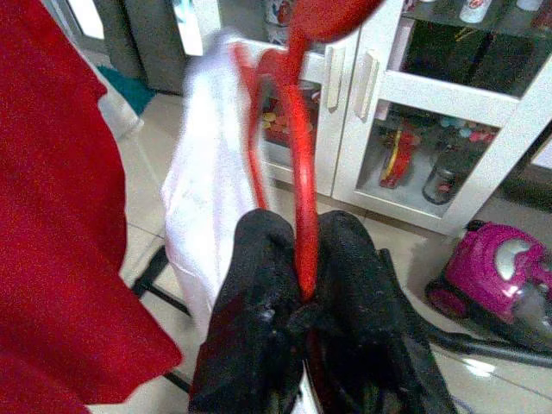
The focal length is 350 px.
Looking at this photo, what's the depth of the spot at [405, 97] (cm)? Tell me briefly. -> Looking through the camera, the spot at [405, 97] is about 72.9 cm away.
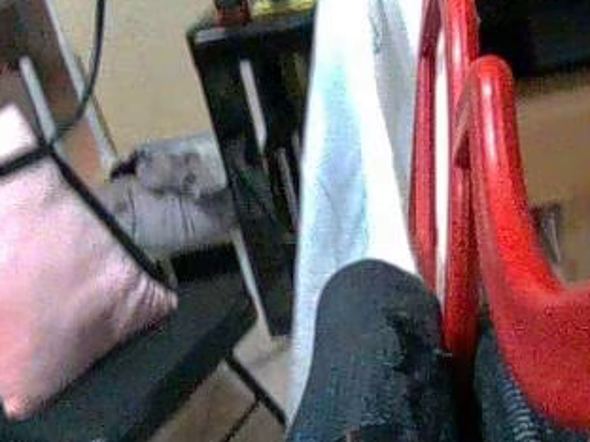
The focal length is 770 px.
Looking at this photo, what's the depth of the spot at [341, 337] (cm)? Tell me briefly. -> Looking through the camera, the spot at [341, 337] is about 7.7 cm away.
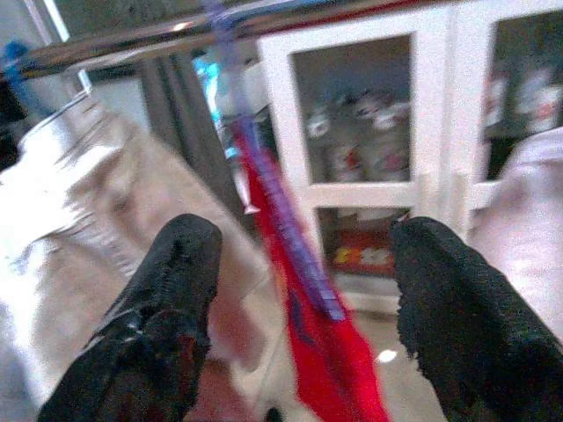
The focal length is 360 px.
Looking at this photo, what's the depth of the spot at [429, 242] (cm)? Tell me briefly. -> Looking through the camera, the spot at [429, 242] is about 8.4 cm away.
